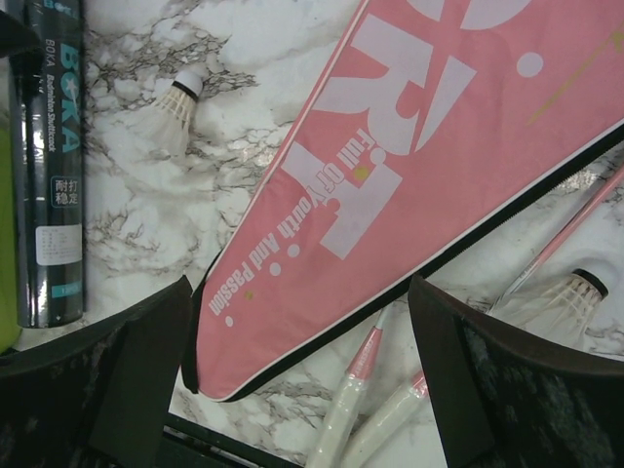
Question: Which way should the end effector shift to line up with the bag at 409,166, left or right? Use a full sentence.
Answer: The bag at 409,166 is positioned to the gripper's right.

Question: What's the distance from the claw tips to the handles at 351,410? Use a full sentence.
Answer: The handles at 351,410 lies roughly 22.3 cm from the fingertips.

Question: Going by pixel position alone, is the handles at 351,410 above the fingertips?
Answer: No.

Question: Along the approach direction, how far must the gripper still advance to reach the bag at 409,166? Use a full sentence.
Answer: The axial distance from the jaws to the bag at 409,166 is 14.6 cm.

